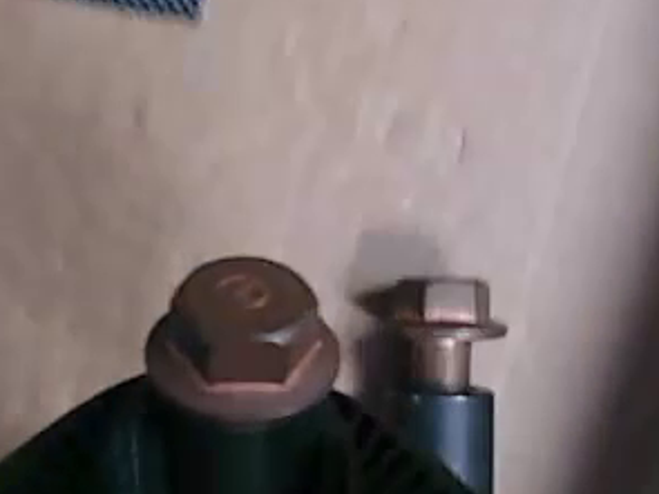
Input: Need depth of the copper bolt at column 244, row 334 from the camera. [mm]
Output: 109
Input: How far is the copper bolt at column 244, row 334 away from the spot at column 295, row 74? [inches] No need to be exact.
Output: 3
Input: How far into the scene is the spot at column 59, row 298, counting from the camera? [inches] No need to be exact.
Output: 7
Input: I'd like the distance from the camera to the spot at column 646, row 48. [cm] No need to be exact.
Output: 18
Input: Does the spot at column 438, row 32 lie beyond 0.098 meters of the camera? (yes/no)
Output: Yes.
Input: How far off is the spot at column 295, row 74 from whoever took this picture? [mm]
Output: 176
